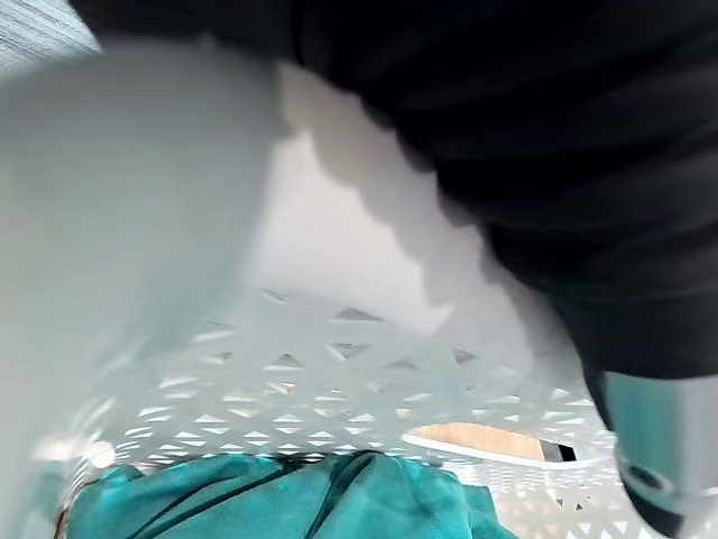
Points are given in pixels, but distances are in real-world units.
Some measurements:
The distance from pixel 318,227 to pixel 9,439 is 0.091 meters.
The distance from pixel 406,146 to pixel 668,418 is 0.091 meters.
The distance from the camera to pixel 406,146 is 0.064 meters.
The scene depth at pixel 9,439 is 0.079 meters.
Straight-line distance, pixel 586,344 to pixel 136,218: 0.101 meters.
